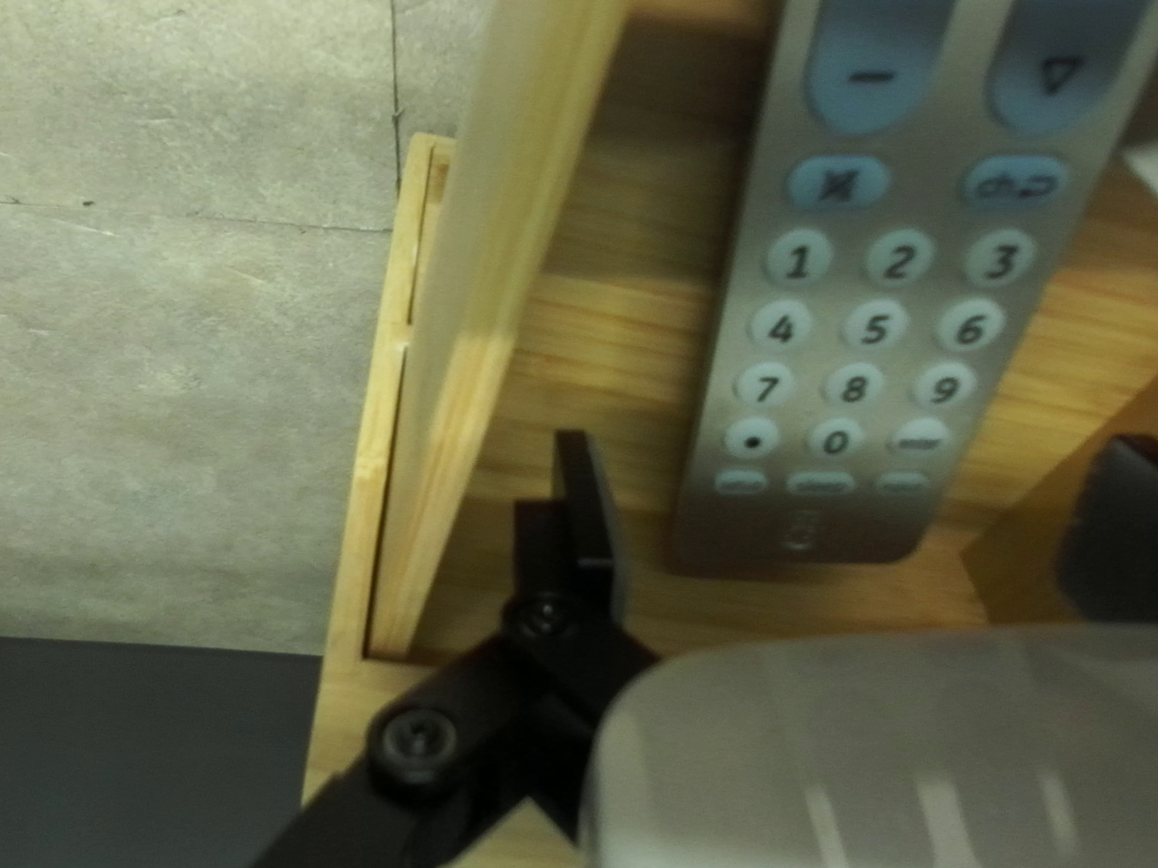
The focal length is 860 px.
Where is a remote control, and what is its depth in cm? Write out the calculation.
Pixel: (856, 354)
Opposite edges: (731, 241), (1033, 308)
Apparent span = √((1033 − 731)² + (308 − 241)²) = 309 px
Actual span ≈ 4.9 cm
Depth = focal length × actual span / apparent span = 860 × 4.9 / 309 = 13.6 cm
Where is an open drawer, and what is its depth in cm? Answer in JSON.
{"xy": [607, 354], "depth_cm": 17.3}
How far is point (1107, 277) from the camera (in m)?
0.157
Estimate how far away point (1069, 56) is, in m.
0.111
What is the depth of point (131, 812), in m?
0.470
